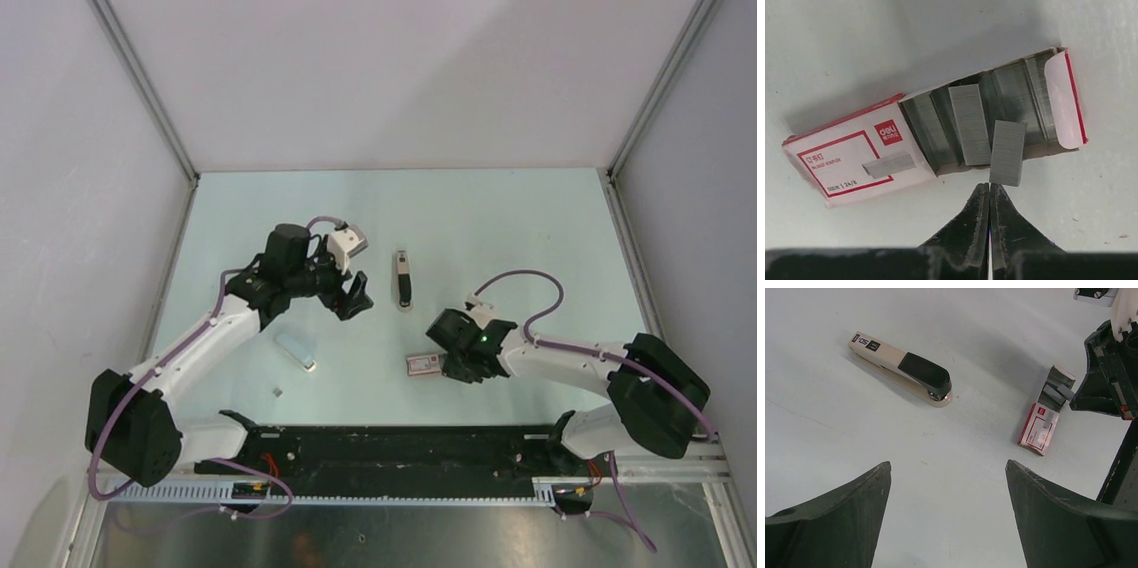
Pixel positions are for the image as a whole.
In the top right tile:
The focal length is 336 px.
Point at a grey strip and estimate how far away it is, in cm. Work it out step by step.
Pixel: (1008, 152)
Endpoints: (992, 151), (1023, 155)
Span in pixels = sqrt((1023 - 992)**2 + (155 - 151)**2) = 31 px
Real span ~ 1.3 cm
Depth = focal length * real span / span in pixels = 336 * 1.3 / 31 = 14.1 cm
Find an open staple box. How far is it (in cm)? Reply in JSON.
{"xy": [861, 160], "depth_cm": 15.1}
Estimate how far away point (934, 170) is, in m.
0.149
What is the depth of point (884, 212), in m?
0.181
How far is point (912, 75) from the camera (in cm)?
14.0
